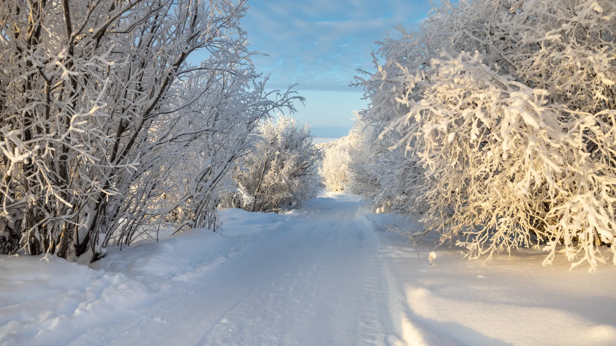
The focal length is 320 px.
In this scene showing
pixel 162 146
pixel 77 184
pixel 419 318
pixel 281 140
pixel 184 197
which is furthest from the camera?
pixel 281 140

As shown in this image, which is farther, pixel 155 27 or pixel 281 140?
pixel 281 140

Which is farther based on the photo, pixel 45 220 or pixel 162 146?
pixel 162 146

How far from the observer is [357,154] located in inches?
978

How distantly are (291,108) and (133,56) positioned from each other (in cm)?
358

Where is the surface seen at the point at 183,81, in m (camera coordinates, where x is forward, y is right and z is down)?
(5.11, -1.99, -1.46)

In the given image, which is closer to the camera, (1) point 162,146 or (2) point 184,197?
(1) point 162,146

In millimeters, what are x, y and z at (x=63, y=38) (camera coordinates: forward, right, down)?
(3631, -2764, -1526)

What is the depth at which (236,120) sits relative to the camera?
730 centimetres

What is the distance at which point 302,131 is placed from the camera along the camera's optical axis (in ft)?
70.8

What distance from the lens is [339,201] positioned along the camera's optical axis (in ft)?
95.5

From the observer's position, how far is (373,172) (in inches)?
642

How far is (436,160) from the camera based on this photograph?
5059mm

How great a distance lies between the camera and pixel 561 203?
197 inches

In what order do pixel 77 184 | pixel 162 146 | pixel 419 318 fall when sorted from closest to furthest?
pixel 419 318 → pixel 77 184 → pixel 162 146

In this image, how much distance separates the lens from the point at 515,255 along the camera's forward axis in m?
6.04

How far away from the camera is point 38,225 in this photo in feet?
13.1

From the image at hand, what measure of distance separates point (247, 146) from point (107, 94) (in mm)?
3837

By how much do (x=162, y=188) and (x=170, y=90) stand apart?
172 centimetres

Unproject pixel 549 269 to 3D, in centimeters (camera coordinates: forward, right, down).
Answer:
(463, 348, 140)

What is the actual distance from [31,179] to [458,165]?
561 cm

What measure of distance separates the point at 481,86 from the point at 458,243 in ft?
8.21

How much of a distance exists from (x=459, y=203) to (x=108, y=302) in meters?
5.16
